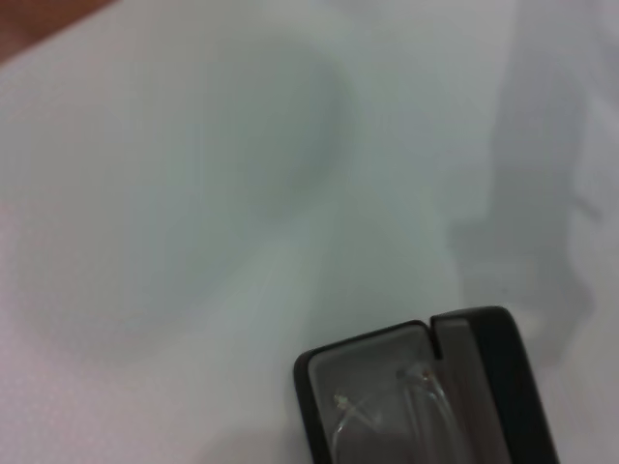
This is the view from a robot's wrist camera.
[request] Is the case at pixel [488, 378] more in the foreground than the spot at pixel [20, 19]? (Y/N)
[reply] Y
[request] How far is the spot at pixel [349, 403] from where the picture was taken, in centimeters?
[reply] 24.9cm
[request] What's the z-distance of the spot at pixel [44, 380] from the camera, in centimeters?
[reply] 21.4cm
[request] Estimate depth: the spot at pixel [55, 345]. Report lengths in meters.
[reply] 0.218m
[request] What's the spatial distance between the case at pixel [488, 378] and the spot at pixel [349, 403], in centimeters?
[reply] 6.6cm
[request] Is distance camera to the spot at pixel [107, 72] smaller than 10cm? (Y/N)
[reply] N
